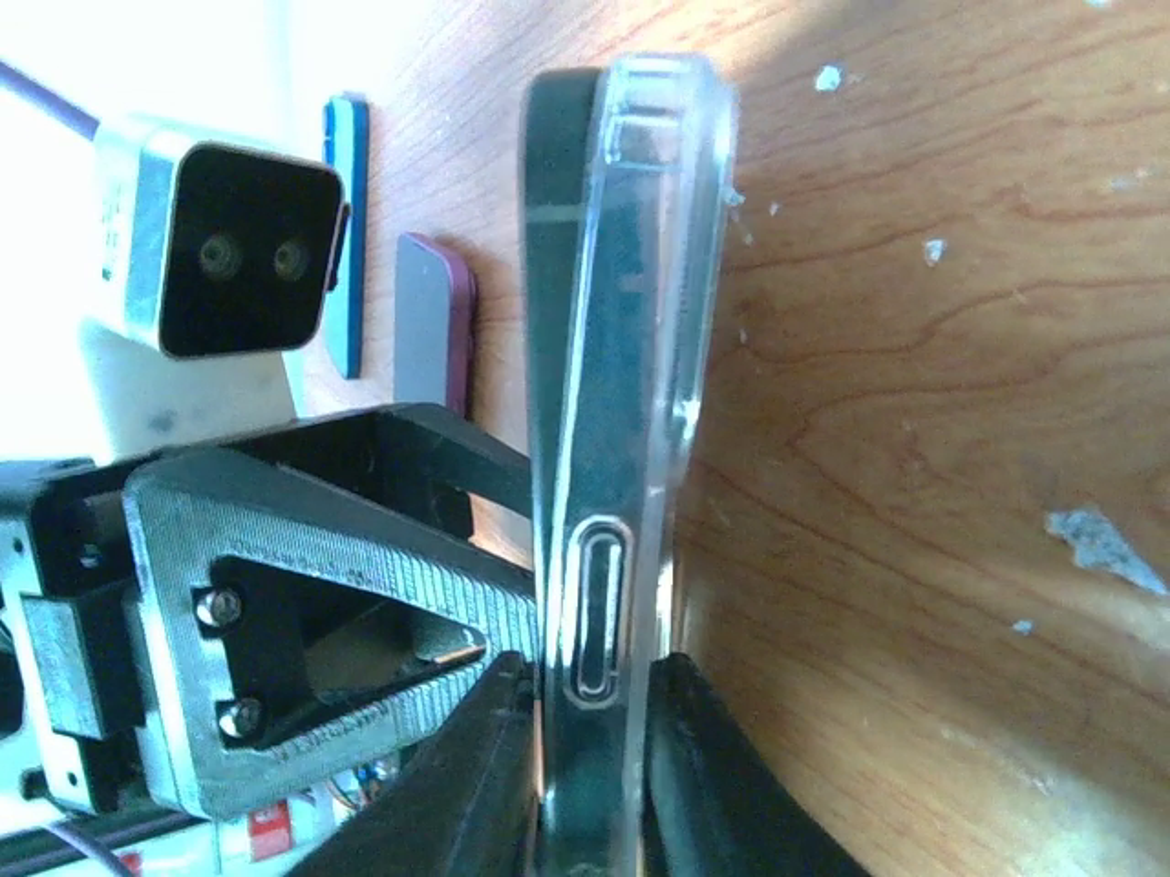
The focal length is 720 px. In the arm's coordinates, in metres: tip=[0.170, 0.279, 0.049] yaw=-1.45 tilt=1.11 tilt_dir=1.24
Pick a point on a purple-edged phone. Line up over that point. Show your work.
Purple-edged phone: at (432, 274)
Where the gripper would land: (826, 623)
Offset right in the picture: about -0.161 m
Offset up in the picture: about 0.076 m
Picture right, in the arm's axes = (cos(yaw), sin(yaw)) = (cos(-1.45), sin(-1.45)) = (0.121, -0.993)
Picture up, in the arm's axes = (-sin(yaw), cos(yaw)) = (0.993, 0.121)
Move = offset right * picture right + offset up * picture up = -0.161 * (0.121, -0.993) + 0.076 * (0.993, 0.121) = (0.056, 0.169) m
Target = tip + move = (0.170, 0.279) + (0.056, 0.169) = (0.226, 0.448) m
Distance to move = sqrt(0.056^2 + 0.169^2) = 0.178 m
Lined up before the move (within 0.02 m)? 0.178 >= 0.02, so no
